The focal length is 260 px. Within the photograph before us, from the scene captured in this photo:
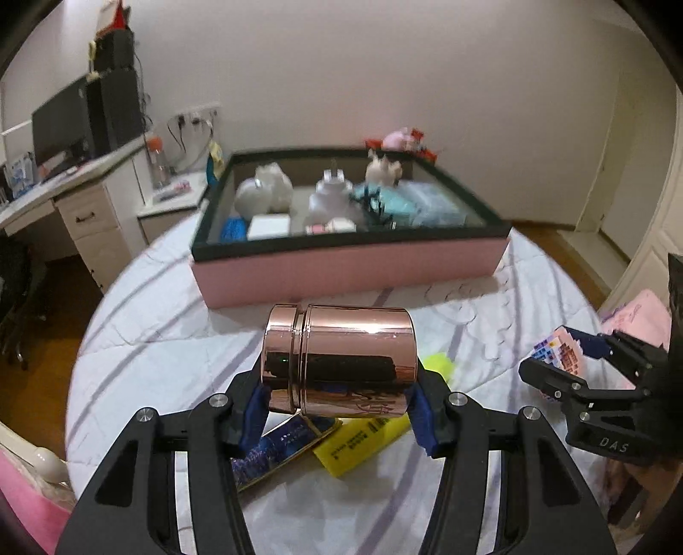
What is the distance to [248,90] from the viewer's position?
933 mm

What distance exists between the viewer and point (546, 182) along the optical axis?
1607mm

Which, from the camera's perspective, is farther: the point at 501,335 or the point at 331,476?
the point at 501,335

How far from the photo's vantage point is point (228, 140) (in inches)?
42.51

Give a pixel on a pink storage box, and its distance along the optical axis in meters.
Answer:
(350, 265), 0.193 meters

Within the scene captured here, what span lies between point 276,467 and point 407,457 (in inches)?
2.80

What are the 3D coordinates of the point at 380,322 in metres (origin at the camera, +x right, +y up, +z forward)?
(0.017, -0.015, 0.094)

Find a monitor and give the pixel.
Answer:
[64, 124]

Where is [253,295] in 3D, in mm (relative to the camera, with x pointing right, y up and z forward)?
(-61, -11, 192)

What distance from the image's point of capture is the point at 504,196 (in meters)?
1.648

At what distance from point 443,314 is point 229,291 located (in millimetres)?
168

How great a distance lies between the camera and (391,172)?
310 millimetres

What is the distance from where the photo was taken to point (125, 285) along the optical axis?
19.8cm

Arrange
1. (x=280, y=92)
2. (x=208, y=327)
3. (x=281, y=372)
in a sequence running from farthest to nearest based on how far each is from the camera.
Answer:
(x=280, y=92) → (x=208, y=327) → (x=281, y=372)

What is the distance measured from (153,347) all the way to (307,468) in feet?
0.449

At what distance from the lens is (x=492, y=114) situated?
46.80 inches

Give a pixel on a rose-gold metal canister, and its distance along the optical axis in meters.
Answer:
(340,361), 0.086 meters

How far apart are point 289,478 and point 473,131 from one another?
1.780 meters

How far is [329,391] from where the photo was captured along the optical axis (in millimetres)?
85

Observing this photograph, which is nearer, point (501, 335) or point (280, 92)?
point (501, 335)

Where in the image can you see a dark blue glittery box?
(278, 448)
